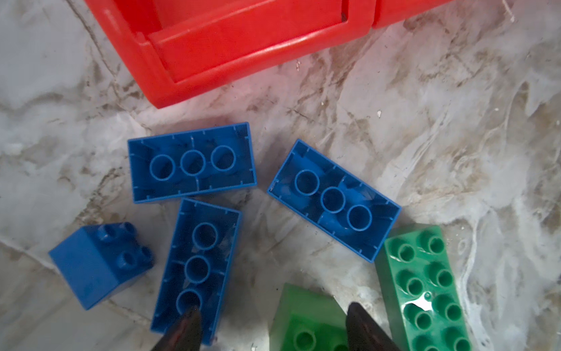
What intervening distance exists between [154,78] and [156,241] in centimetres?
8.4

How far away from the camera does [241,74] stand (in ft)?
0.39

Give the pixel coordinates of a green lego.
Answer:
(306,335)

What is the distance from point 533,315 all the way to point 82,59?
316mm

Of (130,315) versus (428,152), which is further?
(428,152)

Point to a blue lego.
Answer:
(199, 257)

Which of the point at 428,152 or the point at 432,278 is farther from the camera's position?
the point at 428,152

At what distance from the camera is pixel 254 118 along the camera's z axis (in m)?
0.14

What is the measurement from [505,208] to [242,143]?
16.7 centimetres

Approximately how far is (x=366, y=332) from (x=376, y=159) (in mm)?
97

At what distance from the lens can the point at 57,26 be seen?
14.5 cm

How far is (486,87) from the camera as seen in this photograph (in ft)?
0.51

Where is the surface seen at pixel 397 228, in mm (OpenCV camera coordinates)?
(71, 31, 138)

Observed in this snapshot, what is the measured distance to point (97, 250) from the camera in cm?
10.0

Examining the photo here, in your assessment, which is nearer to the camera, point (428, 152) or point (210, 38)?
point (210, 38)

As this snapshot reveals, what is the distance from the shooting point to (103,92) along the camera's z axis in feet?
0.46

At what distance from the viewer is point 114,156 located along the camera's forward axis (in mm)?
137

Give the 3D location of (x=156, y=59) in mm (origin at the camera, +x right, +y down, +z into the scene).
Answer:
(-55, -48, 102)

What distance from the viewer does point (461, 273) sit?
0.457ft
